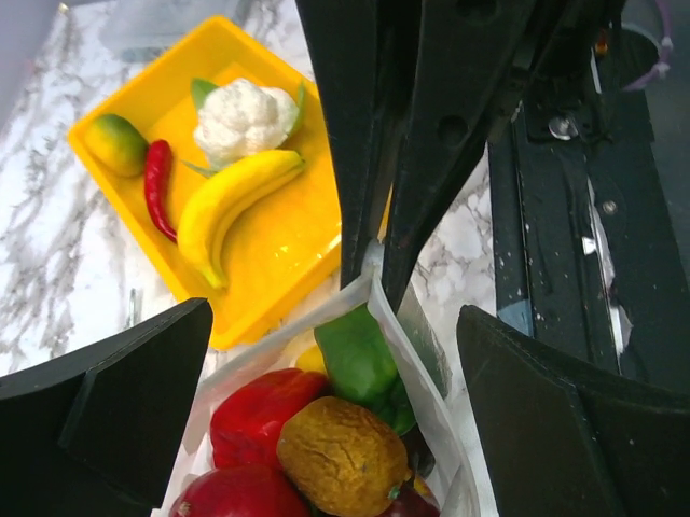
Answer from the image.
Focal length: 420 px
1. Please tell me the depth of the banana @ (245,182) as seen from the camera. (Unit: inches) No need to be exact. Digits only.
17
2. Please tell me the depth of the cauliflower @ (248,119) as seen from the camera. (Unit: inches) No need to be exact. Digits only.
17
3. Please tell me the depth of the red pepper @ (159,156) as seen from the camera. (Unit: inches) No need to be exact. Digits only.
20
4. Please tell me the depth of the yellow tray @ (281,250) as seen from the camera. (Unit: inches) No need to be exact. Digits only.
18
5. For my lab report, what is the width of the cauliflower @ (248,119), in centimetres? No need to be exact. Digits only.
11
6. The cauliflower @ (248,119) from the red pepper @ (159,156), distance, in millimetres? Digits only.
148
